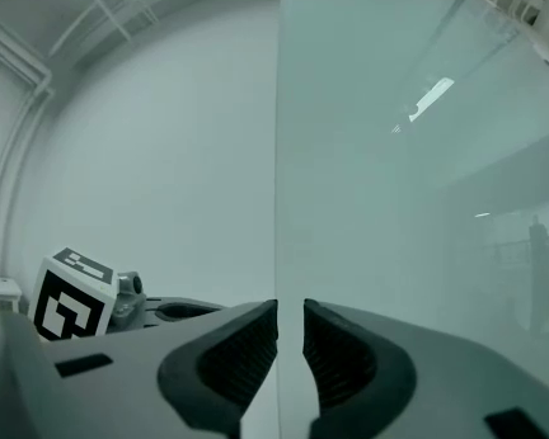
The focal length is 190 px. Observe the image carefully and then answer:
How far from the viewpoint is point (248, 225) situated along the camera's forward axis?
1.901 ft

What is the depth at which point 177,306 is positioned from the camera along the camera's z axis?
0.200 metres

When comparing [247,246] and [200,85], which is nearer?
[247,246]

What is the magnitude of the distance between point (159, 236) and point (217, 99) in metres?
0.593

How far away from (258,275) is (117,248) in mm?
599

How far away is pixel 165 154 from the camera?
70.6 cm

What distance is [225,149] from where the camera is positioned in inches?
25.63

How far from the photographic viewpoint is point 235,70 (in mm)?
733

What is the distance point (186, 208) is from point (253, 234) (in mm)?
263

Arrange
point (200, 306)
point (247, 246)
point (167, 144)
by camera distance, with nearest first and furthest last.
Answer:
point (200, 306)
point (247, 246)
point (167, 144)

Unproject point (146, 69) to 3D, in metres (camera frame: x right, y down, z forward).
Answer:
(-0.793, -0.881, 0.854)

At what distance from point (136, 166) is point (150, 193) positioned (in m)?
0.174

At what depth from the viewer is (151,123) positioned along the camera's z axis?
760mm

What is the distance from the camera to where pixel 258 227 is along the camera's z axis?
0.573m

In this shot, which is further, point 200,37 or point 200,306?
point 200,37

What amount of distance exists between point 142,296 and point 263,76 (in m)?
0.860

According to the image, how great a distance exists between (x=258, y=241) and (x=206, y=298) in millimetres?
246

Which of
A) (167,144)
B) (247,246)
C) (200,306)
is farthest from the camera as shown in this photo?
(167,144)

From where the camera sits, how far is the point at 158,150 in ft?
2.359

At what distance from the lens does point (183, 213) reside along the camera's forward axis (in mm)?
636

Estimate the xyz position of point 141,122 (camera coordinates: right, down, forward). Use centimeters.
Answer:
(-65.5, -45.7, 77.6)

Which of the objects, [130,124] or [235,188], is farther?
[130,124]

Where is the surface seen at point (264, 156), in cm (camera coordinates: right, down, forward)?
(-3.3, -20.6, 61.1)
